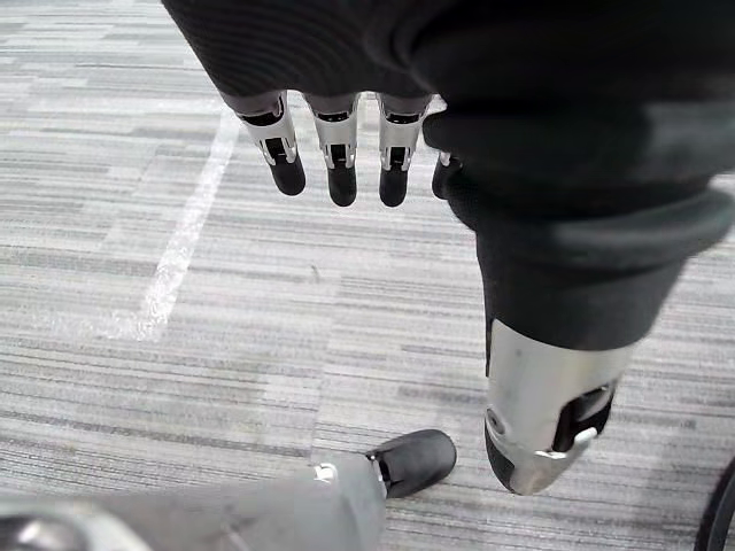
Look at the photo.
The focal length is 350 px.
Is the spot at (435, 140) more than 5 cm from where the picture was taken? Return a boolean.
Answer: True
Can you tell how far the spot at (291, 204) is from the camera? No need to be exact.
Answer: About 70 cm.
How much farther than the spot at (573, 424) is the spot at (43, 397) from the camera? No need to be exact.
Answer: About 43 cm.
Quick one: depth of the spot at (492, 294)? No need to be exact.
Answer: About 9 cm.
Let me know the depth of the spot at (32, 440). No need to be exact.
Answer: About 50 cm.
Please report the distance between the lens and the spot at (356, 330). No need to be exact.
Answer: About 57 cm.
